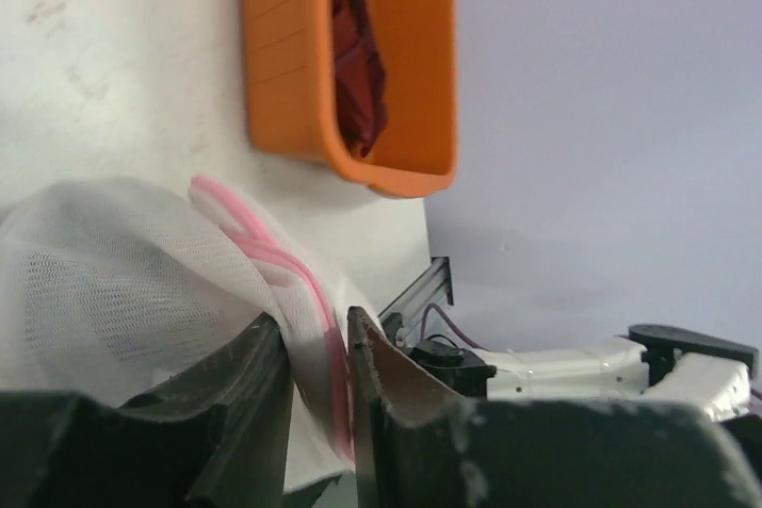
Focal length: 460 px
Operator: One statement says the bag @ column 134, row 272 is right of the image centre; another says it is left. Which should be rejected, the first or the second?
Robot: the first
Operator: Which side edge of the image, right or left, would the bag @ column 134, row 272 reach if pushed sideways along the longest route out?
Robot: right
